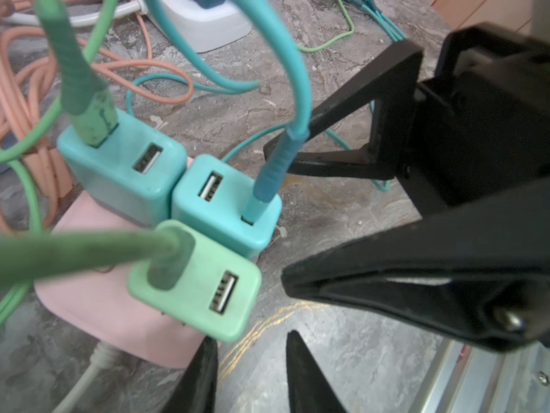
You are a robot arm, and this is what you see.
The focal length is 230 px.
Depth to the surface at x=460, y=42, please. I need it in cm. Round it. ~11 centimetres
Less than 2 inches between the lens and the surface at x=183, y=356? No
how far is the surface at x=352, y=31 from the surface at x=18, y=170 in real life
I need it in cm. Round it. ~36 centimetres
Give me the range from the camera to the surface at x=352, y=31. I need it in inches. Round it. ~12 inches
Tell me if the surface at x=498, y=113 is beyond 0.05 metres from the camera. Yes
